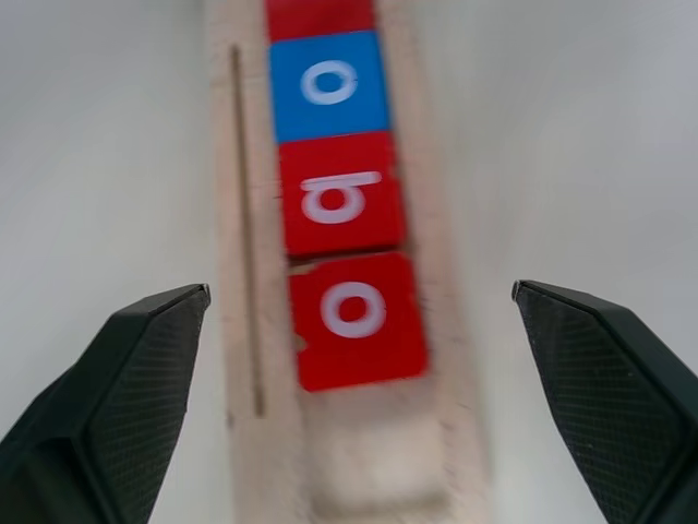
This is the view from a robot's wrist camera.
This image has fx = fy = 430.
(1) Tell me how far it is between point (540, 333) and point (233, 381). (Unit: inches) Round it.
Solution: I'd say 3 in.
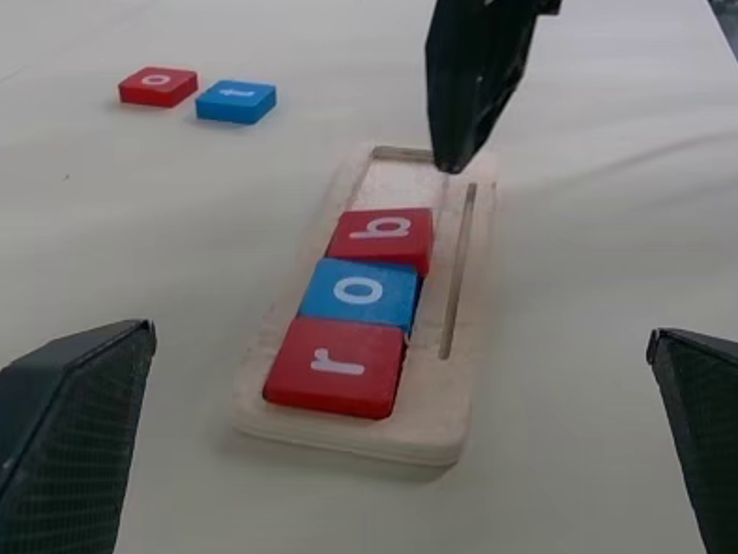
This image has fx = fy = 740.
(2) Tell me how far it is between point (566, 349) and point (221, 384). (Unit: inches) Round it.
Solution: I'd say 4 in.
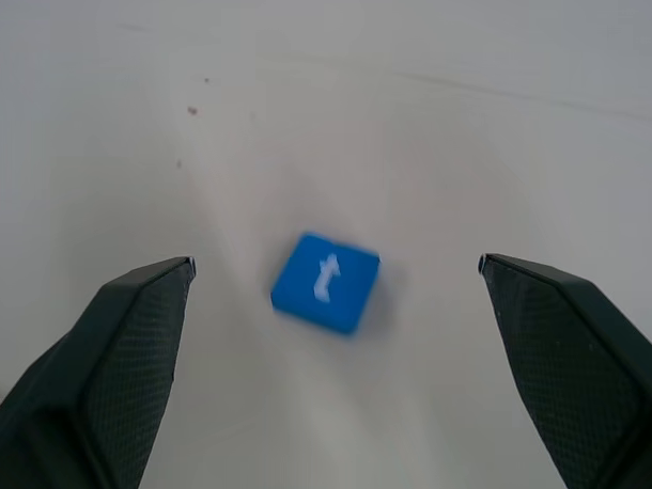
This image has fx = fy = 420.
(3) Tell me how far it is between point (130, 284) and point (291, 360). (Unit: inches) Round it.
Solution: I'd say 4 in.
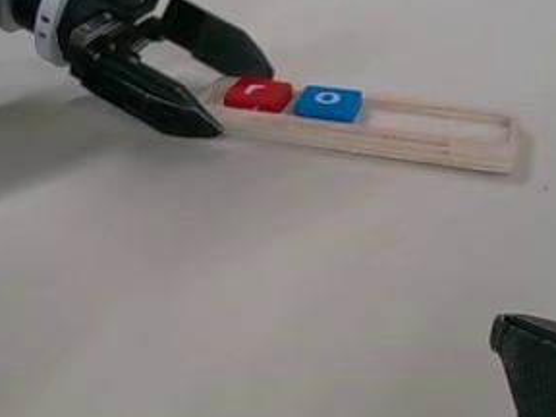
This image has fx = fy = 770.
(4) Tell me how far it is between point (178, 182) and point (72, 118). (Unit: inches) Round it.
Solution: I'd say 4 in.
